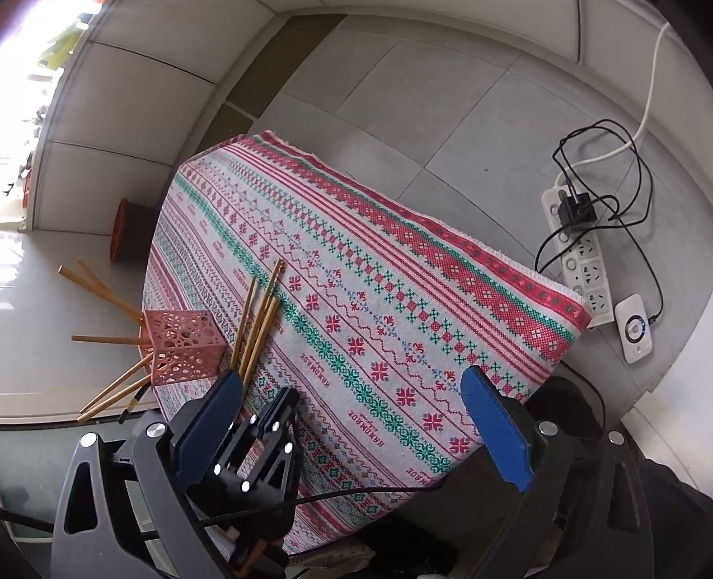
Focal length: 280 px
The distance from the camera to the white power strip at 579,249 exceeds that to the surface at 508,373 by 14.2 cm.
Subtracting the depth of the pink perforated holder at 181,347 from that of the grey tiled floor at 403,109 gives 21.5 cm.
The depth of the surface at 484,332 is 17.0 cm.
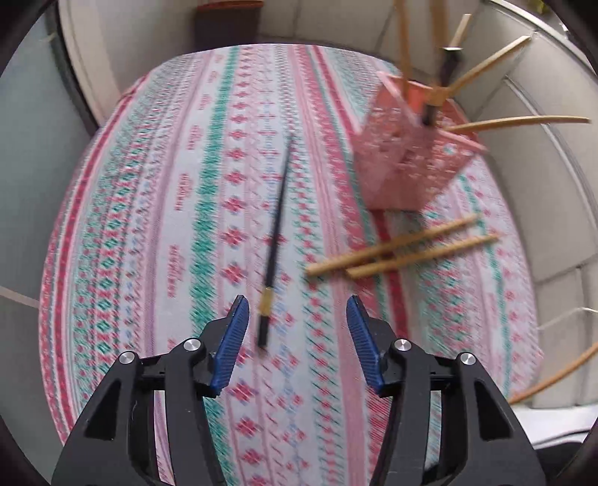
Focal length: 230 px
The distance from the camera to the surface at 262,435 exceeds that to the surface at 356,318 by 2.1 cm.
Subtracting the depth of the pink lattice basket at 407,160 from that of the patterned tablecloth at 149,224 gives 3.6 cm.
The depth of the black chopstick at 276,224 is 18.0 cm.
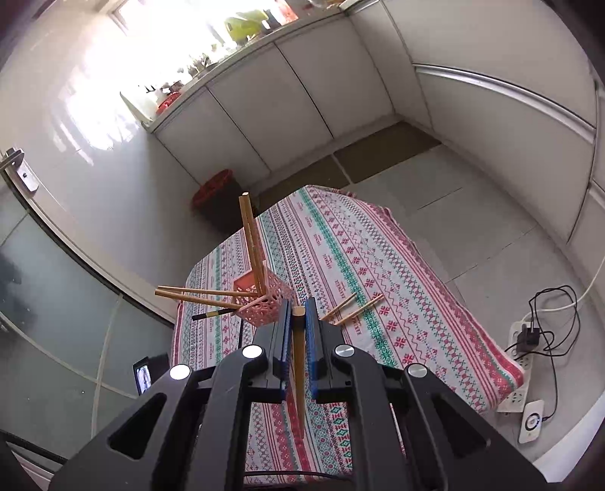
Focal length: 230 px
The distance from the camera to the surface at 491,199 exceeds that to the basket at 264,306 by 23.3 cm.
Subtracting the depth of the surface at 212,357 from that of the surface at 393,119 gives 68.3 cm.
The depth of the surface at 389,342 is 29.5 cm.
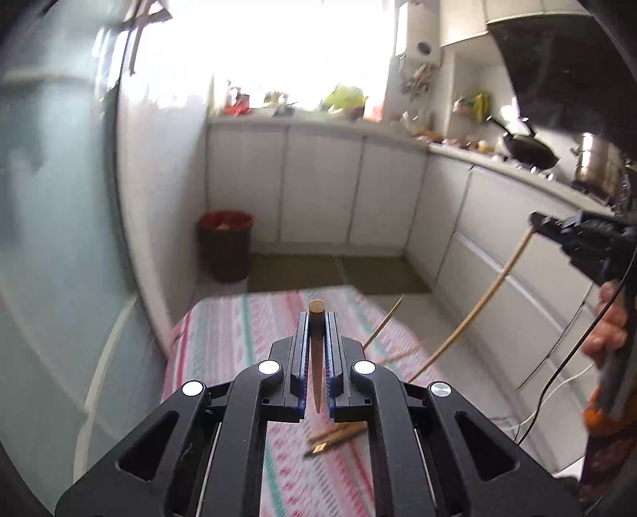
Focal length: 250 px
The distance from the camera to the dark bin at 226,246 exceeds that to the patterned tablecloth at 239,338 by 50.2 cm.
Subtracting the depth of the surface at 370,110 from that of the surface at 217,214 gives -41.3 cm.
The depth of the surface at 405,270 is 145.7 cm.
